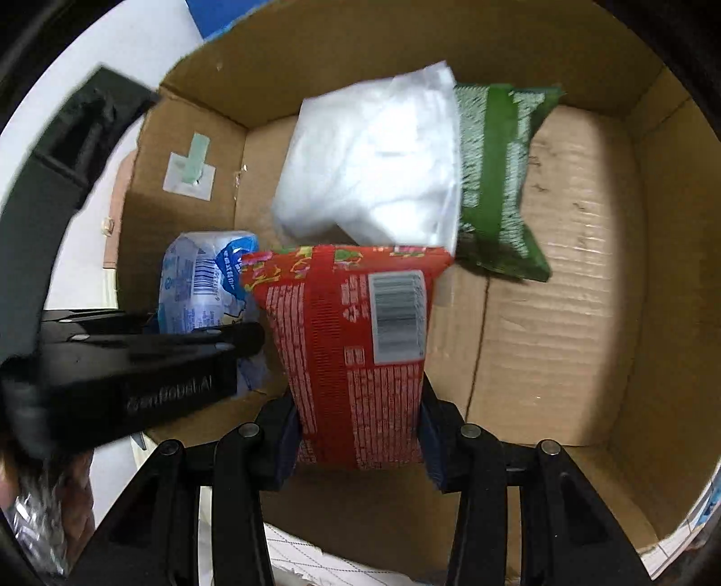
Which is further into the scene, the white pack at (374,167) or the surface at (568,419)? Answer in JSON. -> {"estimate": "surface at (568,419)"}
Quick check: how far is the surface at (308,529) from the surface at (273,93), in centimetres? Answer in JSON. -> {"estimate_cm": 26.1}
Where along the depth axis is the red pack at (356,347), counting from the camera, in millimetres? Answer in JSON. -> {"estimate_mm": 82}
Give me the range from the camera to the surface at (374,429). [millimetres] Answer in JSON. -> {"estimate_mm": 93}
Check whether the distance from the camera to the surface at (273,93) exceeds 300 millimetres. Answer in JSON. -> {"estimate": false}
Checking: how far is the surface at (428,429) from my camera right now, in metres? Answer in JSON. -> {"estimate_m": 0.082}
